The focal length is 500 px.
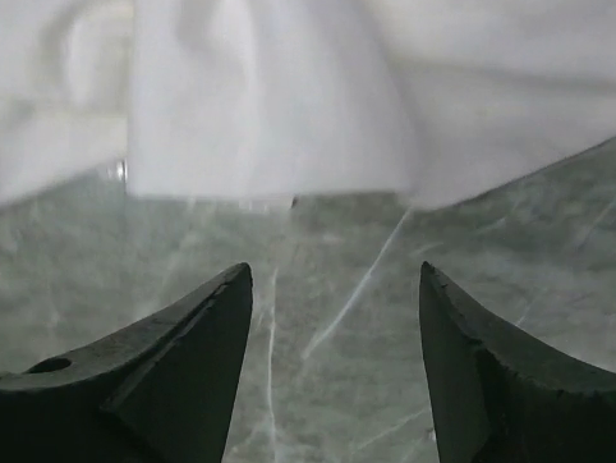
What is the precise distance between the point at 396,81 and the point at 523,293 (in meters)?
0.116

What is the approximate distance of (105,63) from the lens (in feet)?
0.709

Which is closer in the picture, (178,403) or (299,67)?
(178,403)

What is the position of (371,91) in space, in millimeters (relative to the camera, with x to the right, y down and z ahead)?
(23, -51, 181)

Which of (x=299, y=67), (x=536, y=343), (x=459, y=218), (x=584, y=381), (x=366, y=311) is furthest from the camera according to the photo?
(x=366, y=311)

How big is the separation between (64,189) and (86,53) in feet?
0.212

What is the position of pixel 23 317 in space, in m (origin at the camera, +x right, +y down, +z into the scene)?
(-0.144, 0.044, 0.268)

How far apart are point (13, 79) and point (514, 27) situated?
0.685 ft

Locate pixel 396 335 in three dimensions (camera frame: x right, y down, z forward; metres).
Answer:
(0.044, 0.051, 0.245)

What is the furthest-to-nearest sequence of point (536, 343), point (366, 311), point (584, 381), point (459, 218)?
point (366, 311) → point (459, 218) → point (536, 343) → point (584, 381)

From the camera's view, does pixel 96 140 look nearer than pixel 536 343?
No

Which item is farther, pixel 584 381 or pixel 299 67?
pixel 299 67

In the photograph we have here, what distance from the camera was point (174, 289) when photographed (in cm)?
25.1

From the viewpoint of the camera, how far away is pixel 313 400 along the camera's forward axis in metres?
0.263

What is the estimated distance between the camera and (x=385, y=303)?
241 mm

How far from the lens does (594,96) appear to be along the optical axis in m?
0.197

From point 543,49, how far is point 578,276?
105 mm

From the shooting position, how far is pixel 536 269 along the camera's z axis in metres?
0.226

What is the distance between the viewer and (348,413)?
26.3 centimetres

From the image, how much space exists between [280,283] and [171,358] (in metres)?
0.156

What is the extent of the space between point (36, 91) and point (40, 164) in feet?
0.110

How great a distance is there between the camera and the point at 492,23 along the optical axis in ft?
0.630

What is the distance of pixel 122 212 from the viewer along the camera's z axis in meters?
0.241
